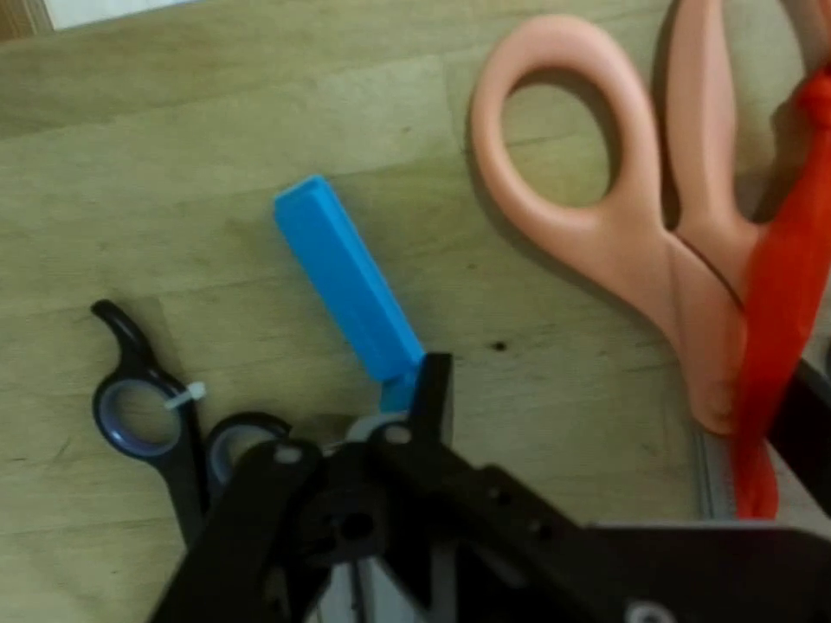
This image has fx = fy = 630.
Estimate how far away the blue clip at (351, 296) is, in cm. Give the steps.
Physical size ≈ 1.6 cm
Endpoints: (328, 310), (384, 278)
Apparent size = √((384 - 328)² + (310 - 278)²) = 64 px
Depth = focal length × physical size / apparent size = 630 × 1.6 / 64 = 15.8 cm
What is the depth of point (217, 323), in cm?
17.6
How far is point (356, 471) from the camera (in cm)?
11.4
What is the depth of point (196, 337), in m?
0.178
